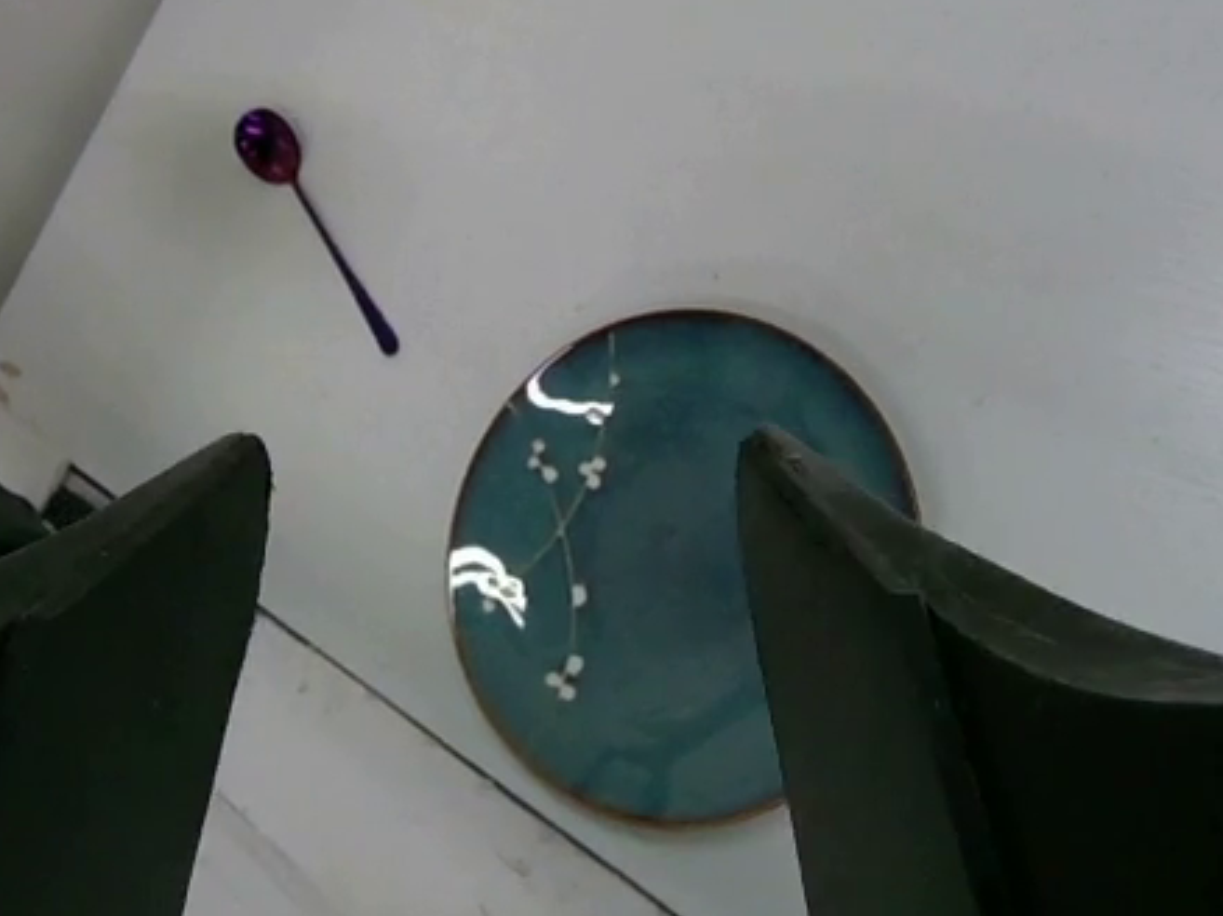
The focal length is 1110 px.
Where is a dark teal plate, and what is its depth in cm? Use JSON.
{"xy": [593, 562], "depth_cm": 49.7}
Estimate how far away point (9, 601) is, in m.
0.087
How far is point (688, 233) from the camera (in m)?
0.541
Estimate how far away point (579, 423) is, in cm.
51.6
